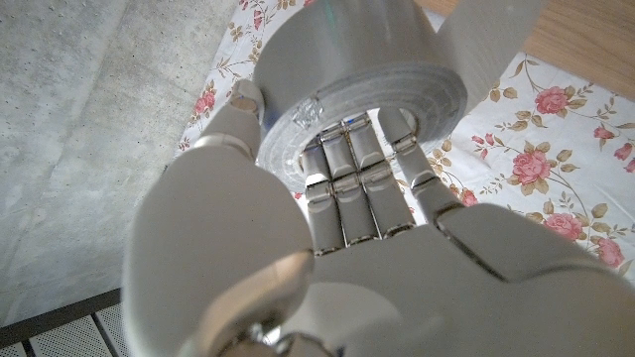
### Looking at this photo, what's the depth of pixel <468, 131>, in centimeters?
Roughly 44.3 cm

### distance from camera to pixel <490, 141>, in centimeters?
Roughly 43.0 cm

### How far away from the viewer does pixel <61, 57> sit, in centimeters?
Roughly 54.6 cm

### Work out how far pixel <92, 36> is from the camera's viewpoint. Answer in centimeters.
Roughly 56.8 cm

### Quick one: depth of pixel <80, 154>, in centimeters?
Roughly 69.1 cm

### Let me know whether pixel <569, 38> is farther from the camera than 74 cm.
No

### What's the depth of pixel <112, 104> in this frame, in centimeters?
Roughly 68.3 cm

